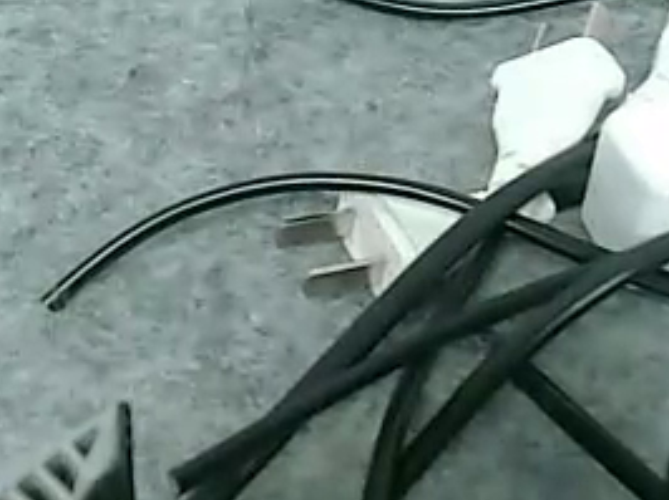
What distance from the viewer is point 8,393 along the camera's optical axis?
0.650 ft

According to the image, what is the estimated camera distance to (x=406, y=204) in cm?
21.9

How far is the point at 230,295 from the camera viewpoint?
0.21m

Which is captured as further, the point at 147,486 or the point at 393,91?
the point at 393,91

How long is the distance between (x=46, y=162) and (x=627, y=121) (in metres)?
0.11

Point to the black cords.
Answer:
(416,373)

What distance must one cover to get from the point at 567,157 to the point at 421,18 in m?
0.06

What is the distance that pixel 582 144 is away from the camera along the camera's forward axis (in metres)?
0.22

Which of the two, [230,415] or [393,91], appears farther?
[393,91]

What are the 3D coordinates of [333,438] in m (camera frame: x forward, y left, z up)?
(0.195, 0.000, -0.032)

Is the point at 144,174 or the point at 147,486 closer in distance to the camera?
the point at 147,486

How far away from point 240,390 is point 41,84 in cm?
8.7

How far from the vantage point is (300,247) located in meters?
0.22

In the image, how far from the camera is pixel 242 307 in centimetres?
20.9

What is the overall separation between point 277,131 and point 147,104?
29 mm

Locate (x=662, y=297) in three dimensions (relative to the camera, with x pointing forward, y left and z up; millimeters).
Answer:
(213, -60, -9)

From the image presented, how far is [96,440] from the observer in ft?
0.38

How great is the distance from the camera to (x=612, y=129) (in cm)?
20.7
